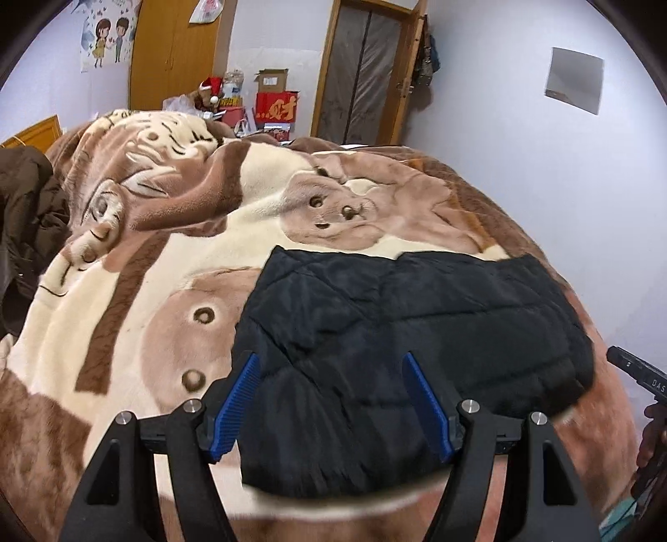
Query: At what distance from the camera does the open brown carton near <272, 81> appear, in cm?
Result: Approximately 179.1 centimeters.
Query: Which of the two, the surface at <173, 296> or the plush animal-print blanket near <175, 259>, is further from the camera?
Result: The plush animal-print blanket near <175, 259>.
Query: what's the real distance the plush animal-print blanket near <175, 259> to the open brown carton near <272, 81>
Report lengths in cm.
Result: Approximately 235.4 centimeters.
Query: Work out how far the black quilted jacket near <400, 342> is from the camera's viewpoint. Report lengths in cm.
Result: Approximately 21.9 centimeters.
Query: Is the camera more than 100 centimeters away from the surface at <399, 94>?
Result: Yes.
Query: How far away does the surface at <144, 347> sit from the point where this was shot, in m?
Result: Approximately 0.273 meters.
